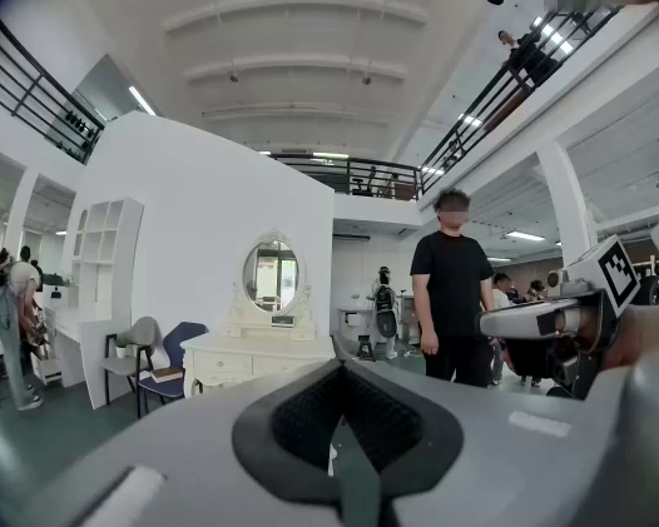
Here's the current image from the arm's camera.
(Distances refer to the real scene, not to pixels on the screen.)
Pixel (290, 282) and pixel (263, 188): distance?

The distance is about 2.8 feet.

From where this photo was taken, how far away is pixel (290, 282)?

Estimated at 4.8 feet.

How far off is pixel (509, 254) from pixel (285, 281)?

Roughly 23.7 feet in a straight line.

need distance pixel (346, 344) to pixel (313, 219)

They're about 3.8 feet apart.

